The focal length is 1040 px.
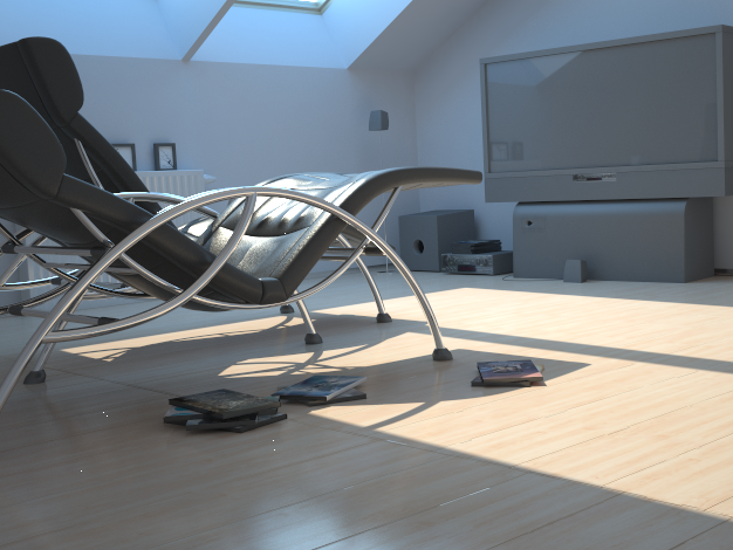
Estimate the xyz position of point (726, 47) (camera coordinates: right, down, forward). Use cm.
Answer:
(201, -127, 571)

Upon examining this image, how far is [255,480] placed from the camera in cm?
238

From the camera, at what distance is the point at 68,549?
1993 mm

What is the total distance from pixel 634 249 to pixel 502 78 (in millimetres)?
1458

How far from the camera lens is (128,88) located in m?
6.48

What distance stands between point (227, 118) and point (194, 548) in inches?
208

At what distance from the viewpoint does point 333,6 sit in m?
7.68

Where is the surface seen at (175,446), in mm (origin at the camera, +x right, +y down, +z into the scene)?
(-501, 450, 2747)

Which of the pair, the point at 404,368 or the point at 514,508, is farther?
the point at 404,368

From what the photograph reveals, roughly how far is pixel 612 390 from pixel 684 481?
96 cm

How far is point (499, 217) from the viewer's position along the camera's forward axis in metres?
7.56

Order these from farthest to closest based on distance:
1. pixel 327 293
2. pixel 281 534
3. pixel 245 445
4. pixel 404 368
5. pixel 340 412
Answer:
1. pixel 327 293
2. pixel 404 368
3. pixel 340 412
4. pixel 245 445
5. pixel 281 534

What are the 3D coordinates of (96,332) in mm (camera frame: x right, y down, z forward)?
(-743, 160, 2904)

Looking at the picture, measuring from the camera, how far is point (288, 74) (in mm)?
7281

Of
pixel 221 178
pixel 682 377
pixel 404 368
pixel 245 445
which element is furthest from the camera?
pixel 221 178

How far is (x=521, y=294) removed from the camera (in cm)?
580

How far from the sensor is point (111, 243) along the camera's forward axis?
3.00 metres

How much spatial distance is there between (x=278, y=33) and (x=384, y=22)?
2.50ft

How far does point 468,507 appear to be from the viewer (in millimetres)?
2094

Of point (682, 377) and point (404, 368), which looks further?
point (404, 368)

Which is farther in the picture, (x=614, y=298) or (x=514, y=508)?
(x=614, y=298)

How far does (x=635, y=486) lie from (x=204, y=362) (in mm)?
2253

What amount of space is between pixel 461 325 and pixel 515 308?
614 millimetres
